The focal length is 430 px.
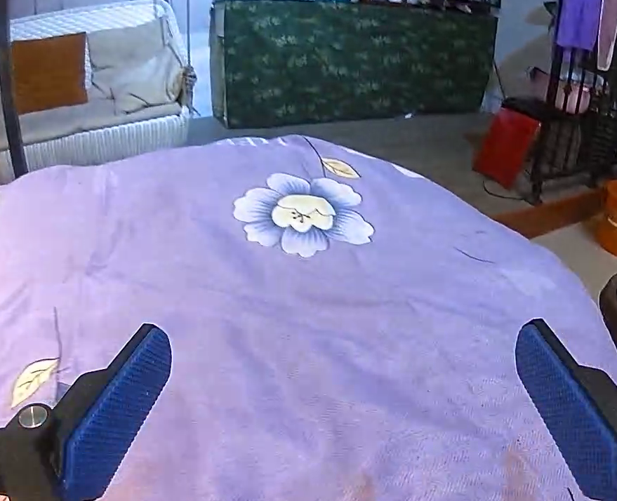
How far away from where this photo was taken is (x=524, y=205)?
63.13 inches

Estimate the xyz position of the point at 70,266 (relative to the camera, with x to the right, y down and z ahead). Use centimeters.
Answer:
(-22.6, 2.0, 36.7)

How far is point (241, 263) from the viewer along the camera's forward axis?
385mm

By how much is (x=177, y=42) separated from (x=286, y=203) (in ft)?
4.599

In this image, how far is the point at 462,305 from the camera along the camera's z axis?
31.7 centimetres

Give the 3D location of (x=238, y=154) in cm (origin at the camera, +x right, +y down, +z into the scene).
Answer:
(-9.1, -12.2, 54.3)

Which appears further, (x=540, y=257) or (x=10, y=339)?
(x=540, y=257)

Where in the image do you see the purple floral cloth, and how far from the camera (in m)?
(217, 295), 0.346 m

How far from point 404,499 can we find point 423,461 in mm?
27

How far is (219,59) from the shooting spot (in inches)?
89.52

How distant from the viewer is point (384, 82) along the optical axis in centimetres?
252.0

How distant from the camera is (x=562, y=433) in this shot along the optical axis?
0.078m

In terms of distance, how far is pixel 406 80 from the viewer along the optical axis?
2565mm

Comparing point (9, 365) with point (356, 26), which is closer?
point (9, 365)

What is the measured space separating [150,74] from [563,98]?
163.3cm

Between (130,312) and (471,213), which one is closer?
(130,312)

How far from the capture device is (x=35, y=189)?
18.13 inches

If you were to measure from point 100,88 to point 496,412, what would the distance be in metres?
1.855
